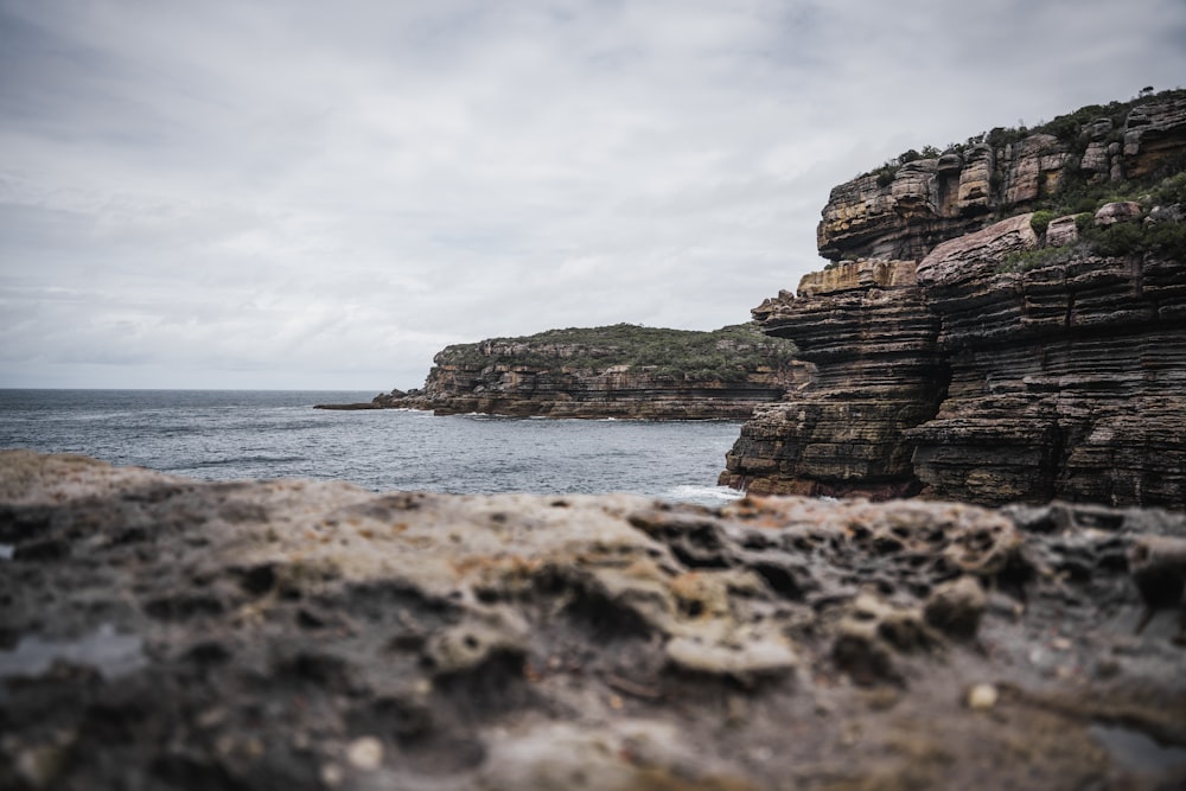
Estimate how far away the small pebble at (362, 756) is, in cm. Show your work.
Opposite edges: (346, 753), (383, 753)
Physical size ≈ 28.2 cm
Apparent size = 383 − 346 = 37 px
Focal length ≈ 680 px
Depth = focal length × physical size ÷ apparent size = 680 × 28.2 ÷ 37 = 518.3 cm
